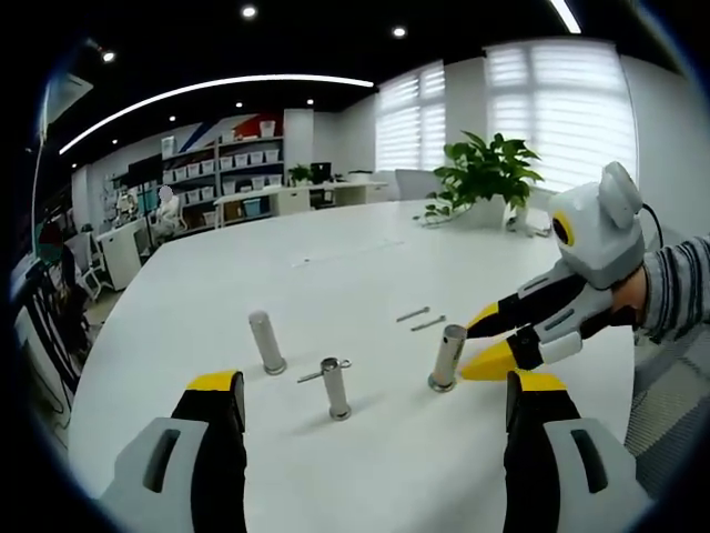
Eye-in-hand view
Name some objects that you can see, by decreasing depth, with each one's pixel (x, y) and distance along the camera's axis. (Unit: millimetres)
white storage bin: [255, 158]; 4061 mm
white storage bin: [266, 128]; 3949 mm
white storage bin: [242, 160]; 3934 mm
white storage bin: [208, 192]; 3794 mm
white storage bin: [225, 162]; 3774 mm
black computer monitor: [321, 172]; 3427 mm
white window blind: [411, 107]; 3031 mm
green potted plant: [300, 173]; 2985 mm
white desk: [285, 201]; 2589 mm
gray office chair: [413, 184]; 1358 mm
green potted plant: [480, 178]; 698 mm

